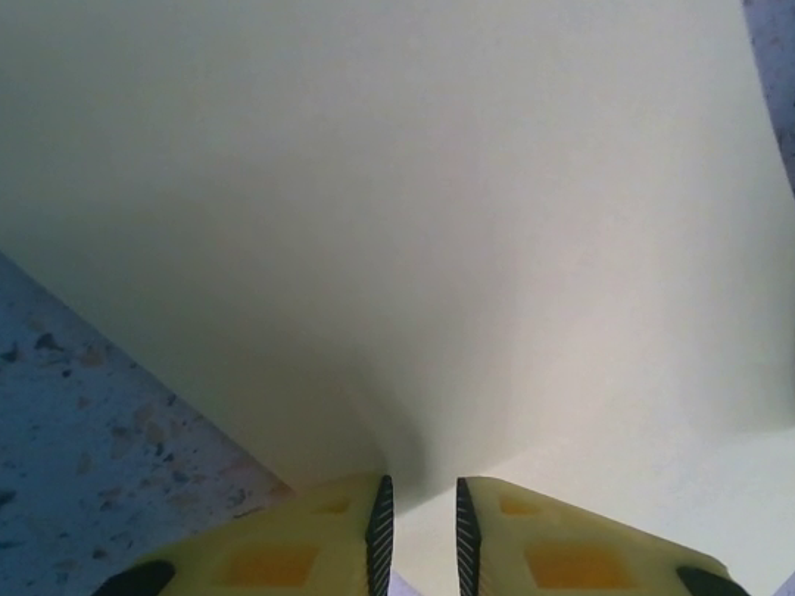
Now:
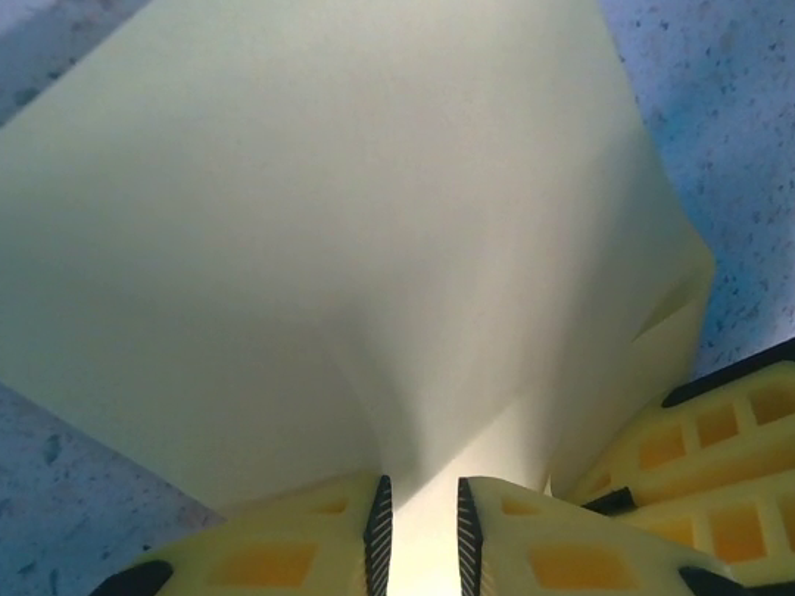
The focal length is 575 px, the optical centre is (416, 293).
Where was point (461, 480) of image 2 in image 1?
on the gripper
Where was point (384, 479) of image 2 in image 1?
on the gripper
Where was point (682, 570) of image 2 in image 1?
on the gripper
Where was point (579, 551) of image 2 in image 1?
on the gripper
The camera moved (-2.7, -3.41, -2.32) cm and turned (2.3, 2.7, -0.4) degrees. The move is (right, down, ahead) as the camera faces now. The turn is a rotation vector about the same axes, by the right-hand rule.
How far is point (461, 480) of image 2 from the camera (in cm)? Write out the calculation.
Match in image 1: it moves with the camera, so can't triangulate
Estimated depth: about 8.7 cm
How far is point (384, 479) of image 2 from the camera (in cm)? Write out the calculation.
Match in image 1: it moves with the camera, so can't triangulate
Estimated depth: about 8.7 cm
